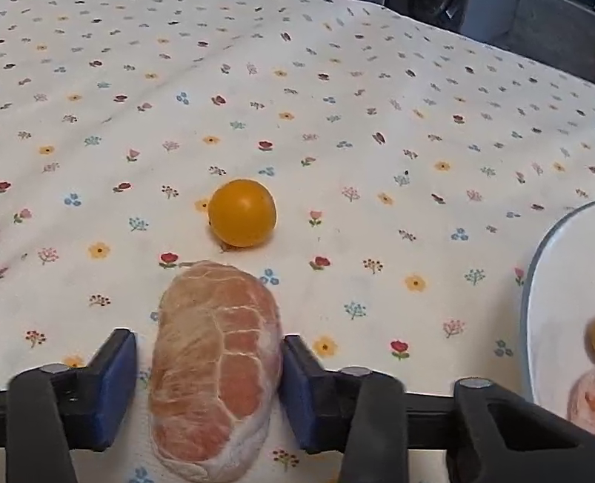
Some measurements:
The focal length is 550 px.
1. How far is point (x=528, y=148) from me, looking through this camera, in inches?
Maybe 11.7 in.
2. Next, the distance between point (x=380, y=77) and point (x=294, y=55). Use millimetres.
Around 59 mm, point to point.
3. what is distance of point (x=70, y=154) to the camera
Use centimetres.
Around 23.0 cm.
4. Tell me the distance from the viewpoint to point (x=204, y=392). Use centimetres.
It's 12.1 cm away.
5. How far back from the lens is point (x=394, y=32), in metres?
I'd say 0.385 m.
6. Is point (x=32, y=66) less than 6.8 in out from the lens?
no
